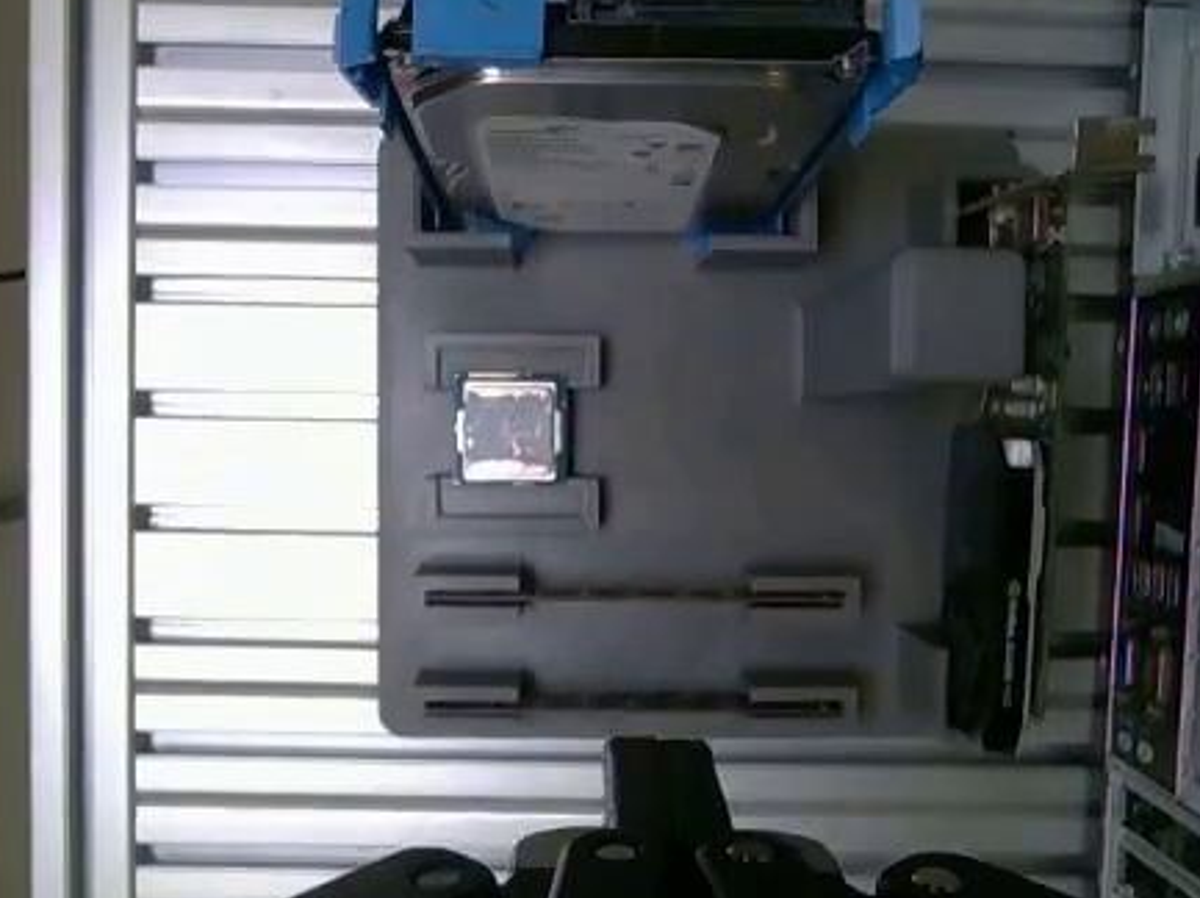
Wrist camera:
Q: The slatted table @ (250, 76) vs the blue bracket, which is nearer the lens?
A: I'd say the blue bracket.
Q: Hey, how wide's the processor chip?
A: 3.5 cm wide.
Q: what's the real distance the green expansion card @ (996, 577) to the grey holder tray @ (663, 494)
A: Estimated: 11.2 cm.
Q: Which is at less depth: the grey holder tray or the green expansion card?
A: It looks like the green expansion card is nearer.
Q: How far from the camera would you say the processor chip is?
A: It's 35.8 cm away.
